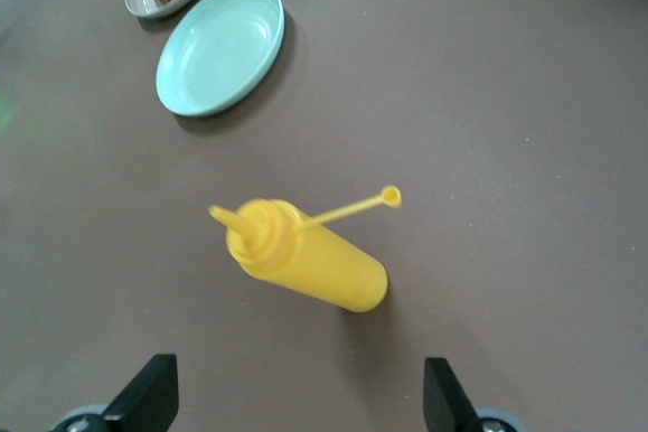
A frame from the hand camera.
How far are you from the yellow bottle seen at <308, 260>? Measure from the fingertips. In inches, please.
3.7 inches
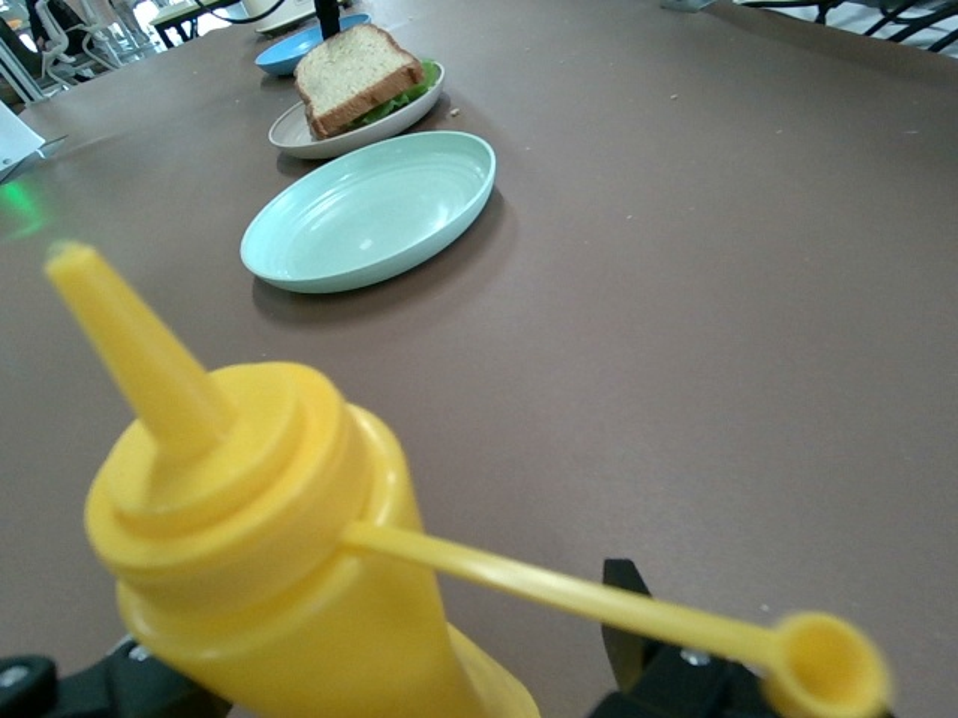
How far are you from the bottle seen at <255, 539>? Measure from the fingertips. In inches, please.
3.9 inches
